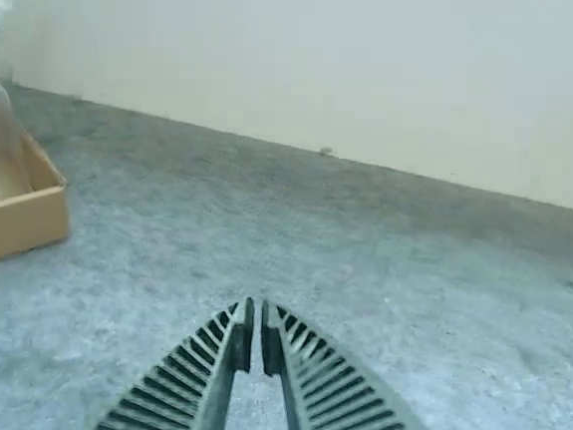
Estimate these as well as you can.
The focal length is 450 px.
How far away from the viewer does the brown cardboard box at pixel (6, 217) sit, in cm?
26.9
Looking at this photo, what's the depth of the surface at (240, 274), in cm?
30.9
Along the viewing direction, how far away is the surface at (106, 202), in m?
0.347
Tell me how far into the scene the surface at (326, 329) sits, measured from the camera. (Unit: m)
0.285
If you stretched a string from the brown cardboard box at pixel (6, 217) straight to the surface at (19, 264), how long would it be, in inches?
1.3
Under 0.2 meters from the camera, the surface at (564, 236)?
nope
